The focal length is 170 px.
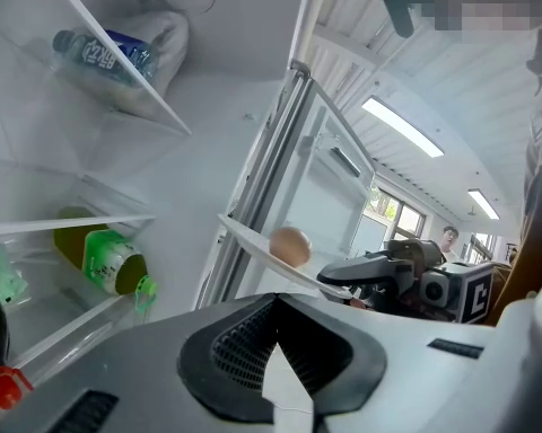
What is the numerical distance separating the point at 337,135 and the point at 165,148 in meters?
0.45

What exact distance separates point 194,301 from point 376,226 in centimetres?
331.9

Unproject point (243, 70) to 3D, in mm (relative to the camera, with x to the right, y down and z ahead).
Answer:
(-71, -353, 332)

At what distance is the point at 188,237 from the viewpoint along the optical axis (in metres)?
0.35

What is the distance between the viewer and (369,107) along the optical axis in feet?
4.65

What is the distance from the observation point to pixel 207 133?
344mm

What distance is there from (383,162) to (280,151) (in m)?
3.59

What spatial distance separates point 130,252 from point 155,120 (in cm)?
29.7

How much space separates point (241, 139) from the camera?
351mm

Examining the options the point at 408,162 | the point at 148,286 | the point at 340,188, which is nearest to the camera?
the point at 148,286

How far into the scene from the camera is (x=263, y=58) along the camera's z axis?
0.958 ft

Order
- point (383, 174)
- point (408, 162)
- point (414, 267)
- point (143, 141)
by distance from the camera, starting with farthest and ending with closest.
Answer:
point (383, 174) > point (408, 162) > point (143, 141) > point (414, 267)

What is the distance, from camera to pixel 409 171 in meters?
2.84

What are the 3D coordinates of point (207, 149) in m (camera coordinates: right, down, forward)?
(-0.141, -0.146, 0.347)

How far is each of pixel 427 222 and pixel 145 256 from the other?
17.311 ft

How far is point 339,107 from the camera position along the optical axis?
209.0 centimetres

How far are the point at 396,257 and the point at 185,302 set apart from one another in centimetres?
43.3

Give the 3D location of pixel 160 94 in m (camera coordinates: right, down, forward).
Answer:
(-0.247, -0.268, 0.290)

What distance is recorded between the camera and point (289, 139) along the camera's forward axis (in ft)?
1.19

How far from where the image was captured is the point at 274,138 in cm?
36.2

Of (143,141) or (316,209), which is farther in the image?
(316,209)

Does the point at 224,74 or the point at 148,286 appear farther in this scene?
the point at 224,74

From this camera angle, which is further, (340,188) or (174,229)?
(340,188)
